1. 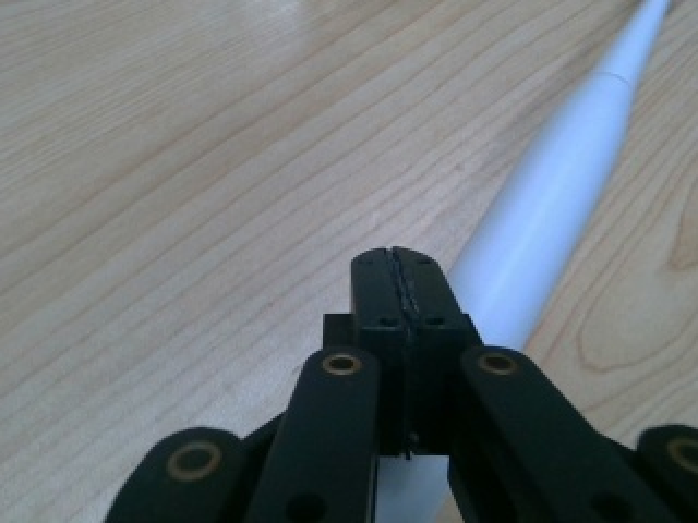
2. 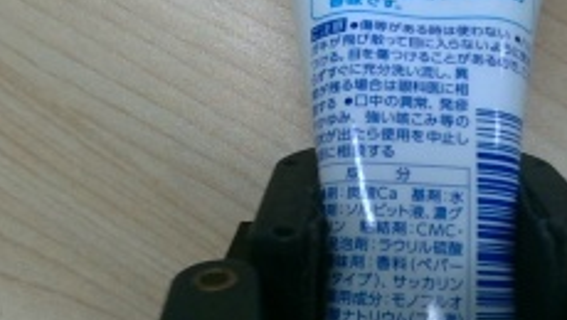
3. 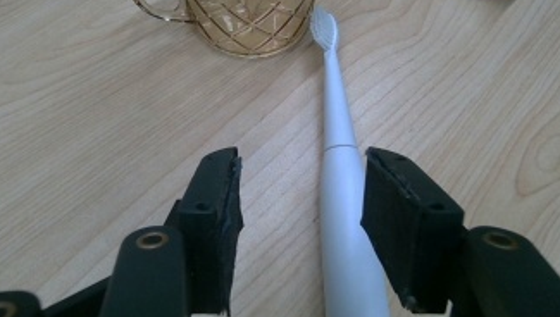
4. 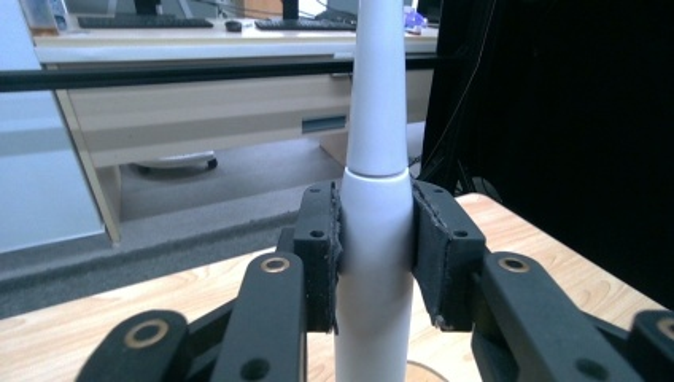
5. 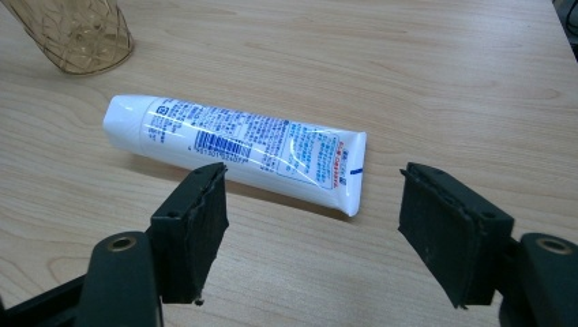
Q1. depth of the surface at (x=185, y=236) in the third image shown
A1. 3 in

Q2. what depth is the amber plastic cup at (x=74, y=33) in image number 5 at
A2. 9 in

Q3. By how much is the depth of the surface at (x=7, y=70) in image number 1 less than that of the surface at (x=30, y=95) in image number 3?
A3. 1 in

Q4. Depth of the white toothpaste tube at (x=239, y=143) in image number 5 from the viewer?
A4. 7 in

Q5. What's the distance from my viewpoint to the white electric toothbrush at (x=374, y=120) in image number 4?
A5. 3 in

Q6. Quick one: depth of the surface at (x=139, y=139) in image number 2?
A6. 5 in

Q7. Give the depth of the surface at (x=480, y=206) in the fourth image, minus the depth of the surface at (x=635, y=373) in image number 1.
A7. 18 in

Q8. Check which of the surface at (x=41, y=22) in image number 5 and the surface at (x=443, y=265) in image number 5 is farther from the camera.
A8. the surface at (x=41, y=22) in image number 5

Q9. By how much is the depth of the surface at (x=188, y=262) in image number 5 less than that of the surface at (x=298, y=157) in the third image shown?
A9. 5 in

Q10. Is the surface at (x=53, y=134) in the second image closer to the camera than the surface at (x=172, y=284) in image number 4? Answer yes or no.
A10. yes

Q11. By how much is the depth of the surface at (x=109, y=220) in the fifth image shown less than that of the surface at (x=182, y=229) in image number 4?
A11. 47 in

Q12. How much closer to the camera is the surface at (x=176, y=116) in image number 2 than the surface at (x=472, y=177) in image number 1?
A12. 1 in

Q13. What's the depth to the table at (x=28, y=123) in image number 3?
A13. 7 in

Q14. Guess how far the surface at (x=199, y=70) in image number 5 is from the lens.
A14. 10 in

